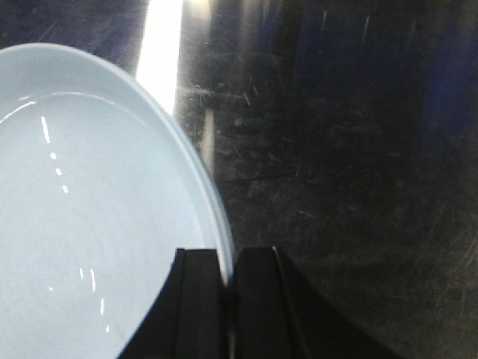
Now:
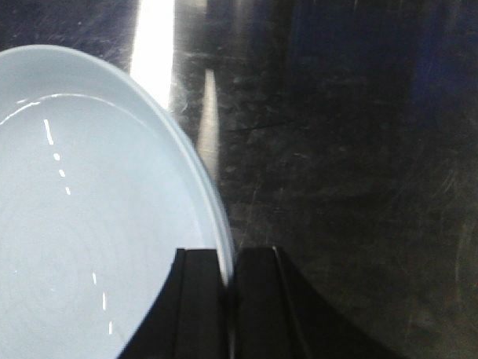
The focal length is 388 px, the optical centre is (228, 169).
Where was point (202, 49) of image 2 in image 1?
[202, 85]
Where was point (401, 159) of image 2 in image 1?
[418, 224]
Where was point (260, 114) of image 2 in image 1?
[262, 162]
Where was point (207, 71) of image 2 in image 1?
[207, 111]
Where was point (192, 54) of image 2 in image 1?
[191, 90]
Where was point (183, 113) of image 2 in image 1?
hidden
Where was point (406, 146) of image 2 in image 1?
[423, 209]
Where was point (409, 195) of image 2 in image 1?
[426, 268]
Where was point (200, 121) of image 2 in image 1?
hidden
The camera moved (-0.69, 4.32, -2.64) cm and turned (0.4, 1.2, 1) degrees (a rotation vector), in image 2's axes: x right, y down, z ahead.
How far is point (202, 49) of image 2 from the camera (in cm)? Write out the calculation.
Match in image 1: (202, 85)
Lens distortion: small
Corrected for the turn = (202, 85) rotated by (-0.4, -1.2, -1) degrees = (192, 88)
Shift in y = 88 − 49 = 39 px
Pixels from centre = 88 − 169 = -81 px
Depth = (focal length × move down − pixels from centre × move ahead) / shift = (388 × 4.32 − (-81) × (-2.64)) / 39 = (1676.16 − 213.84) / 39 = 1462.32 / 39 = 37.5 cm
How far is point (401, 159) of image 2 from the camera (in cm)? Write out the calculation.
Match in image 1: (418, 224)
Lens distortion: small
Corrected for the turn = (418, 224) rotated by (-0.4, -1.2, -1) degrees = (409, 223)
Shift in y = 223 − 159 = 64 px
Pixels from centre = 223 − 169 = 54 px
Depth = (focal length × move down − pixels from centre × move ahead) / shift = (388 × 4.32 − 54 × (-2.64)) / 64 = (1676.16 − (-142.56)) / 64 = 1818.72 / 64 = 28.4 cm
